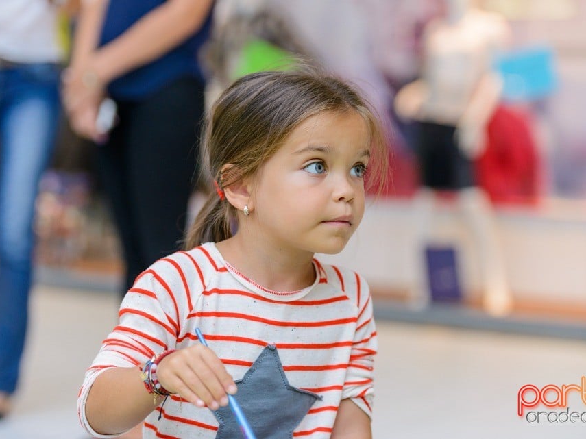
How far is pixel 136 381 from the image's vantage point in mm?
1945

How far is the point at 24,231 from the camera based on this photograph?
4.33 m

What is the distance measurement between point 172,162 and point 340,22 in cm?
564

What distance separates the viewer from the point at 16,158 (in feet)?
14.0

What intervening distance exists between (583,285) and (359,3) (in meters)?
1.93

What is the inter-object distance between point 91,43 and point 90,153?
643 centimetres

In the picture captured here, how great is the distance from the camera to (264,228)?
2377mm

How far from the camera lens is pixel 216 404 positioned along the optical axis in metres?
1.79

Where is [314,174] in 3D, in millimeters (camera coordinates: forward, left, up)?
(2248, -28, 58)

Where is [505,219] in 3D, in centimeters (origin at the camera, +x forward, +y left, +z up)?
(890, -108, 0)

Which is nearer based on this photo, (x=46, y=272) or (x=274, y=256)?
(x=274, y=256)

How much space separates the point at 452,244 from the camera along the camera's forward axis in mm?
8707

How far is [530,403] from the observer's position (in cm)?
299

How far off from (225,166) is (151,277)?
0.83 ft

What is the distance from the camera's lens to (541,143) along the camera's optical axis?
8.65 meters

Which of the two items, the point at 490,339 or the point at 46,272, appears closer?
the point at 490,339

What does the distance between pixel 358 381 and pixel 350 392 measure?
0.07 ft

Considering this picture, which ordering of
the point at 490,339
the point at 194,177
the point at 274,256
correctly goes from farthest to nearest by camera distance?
1. the point at 490,339
2. the point at 194,177
3. the point at 274,256

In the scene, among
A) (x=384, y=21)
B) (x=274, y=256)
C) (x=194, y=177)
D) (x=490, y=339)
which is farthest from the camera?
(x=384, y=21)

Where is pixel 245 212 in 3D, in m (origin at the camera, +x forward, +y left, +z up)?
(2.39, 0.06, 0.01)

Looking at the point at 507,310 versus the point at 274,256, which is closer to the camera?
the point at 274,256

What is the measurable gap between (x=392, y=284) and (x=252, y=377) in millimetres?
7190

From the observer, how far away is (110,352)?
207cm
